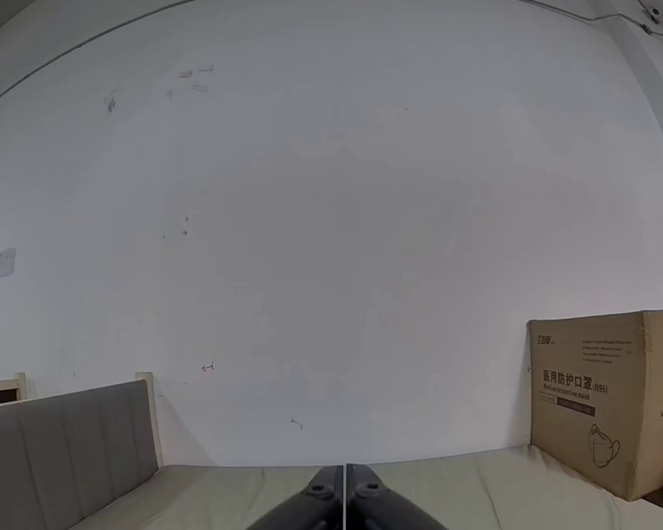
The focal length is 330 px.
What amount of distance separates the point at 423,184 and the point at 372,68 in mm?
674

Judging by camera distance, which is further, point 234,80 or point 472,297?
point 234,80

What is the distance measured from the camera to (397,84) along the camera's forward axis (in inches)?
56.07

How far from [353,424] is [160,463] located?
803 mm

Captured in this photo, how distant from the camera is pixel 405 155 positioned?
1331 millimetres

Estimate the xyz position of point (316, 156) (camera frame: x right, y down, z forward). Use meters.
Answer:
(-0.063, -0.454, 1.343)

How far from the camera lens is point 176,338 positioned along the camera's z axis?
46.98 inches

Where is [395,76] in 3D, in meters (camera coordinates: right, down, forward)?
(0.292, -0.920, 1.436)

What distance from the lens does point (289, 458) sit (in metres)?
1.071

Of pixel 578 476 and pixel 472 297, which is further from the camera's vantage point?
pixel 472 297

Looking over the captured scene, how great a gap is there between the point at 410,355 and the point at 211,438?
2.733ft

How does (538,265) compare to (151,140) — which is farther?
(151,140)

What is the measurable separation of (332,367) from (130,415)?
2.495 feet

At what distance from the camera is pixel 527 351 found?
113.2 centimetres

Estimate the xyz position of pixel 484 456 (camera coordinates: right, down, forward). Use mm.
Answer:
(561, 674, 974)

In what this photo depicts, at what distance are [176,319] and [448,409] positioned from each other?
111.0cm

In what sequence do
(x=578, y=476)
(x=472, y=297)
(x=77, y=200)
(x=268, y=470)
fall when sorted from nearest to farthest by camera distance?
(x=578, y=476), (x=268, y=470), (x=472, y=297), (x=77, y=200)

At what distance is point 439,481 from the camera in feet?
2.708

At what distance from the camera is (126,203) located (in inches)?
52.90

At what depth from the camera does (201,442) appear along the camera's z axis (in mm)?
1094

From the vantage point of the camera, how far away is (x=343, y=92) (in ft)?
4.656

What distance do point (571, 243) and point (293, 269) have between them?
120.6 centimetres

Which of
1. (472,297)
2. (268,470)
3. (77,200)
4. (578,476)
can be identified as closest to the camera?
(578,476)
